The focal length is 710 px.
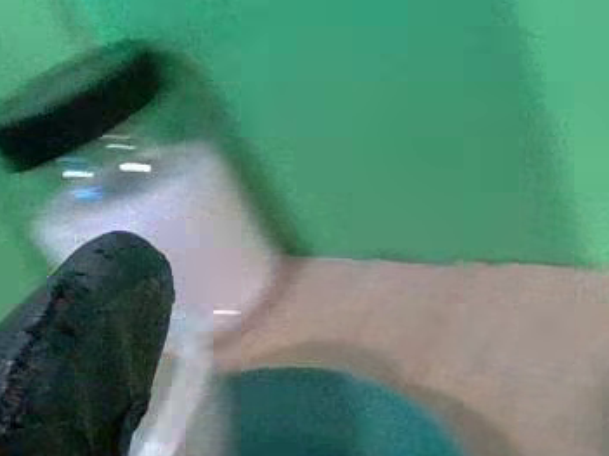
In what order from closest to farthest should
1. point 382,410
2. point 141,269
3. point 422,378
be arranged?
point 141,269
point 382,410
point 422,378

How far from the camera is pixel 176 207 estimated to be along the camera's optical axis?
1.186ft

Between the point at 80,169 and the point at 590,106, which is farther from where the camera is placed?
the point at 80,169

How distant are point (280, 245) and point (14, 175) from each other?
0.16 meters

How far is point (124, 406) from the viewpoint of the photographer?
0.08m

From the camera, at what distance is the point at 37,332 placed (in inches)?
2.87

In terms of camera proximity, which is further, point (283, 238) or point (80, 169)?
point (283, 238)

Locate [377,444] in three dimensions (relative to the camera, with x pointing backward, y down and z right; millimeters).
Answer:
(-247, 76, 26)

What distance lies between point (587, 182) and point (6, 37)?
329mm

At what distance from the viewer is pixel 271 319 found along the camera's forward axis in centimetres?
39.3

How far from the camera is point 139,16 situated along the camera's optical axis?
387mm

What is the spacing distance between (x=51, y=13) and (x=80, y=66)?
80 millimetres

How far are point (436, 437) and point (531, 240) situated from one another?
126 mm

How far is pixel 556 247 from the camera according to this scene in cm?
31.6

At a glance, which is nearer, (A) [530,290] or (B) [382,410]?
(B) [382,410]

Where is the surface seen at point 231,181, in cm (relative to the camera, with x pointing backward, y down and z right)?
(-39.0, -2.6, -4.0)

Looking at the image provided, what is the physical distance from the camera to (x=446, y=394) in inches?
11.50

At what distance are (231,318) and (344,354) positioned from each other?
7.5cm

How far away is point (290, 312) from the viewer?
39.0 cm

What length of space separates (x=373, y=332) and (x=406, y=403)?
9.8cm

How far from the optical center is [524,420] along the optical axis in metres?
0.26

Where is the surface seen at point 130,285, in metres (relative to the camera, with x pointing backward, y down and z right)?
(-0.089, 0.007, -0.021)

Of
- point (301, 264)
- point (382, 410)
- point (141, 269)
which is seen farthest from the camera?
point (301, 264)
